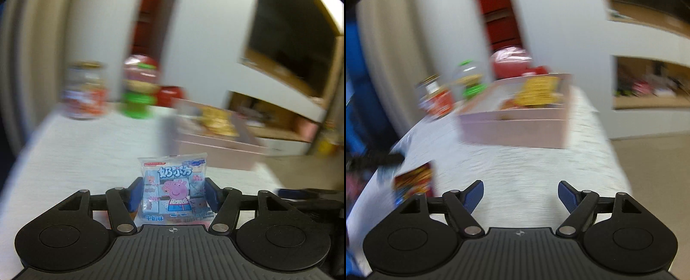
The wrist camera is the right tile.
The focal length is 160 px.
Prompt: Quick one: depth of the pink box near x=518, y=127? Roughly is fine.
Response: 10in

Prompt: What's the depth of pixel x=446, y=18 in this frame? Roughly is fine.
Response: 20in

Prompt: Estimate the camera's range to the red packet near x=415, y=181. Roughly is fine.
Response: 10in

Prompt: Measure the straight-line distance from the red packet near x=415, y=181 to the pink box near x=518, y=127. Roughly is fine.
Response: 8in

Prompt: What is the depth value of pixel x=593, y=182? Roughly is fine.
Response: 7in

